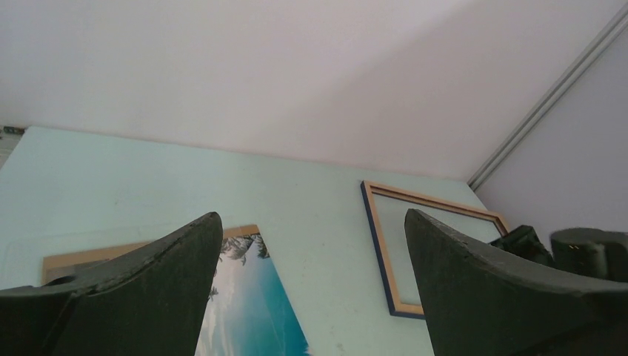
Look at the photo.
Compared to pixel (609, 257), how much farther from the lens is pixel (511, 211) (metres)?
About 0.598 m.

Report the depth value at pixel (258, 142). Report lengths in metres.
About 0.717 m.

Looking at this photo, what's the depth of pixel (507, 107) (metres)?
About 0.834 m.

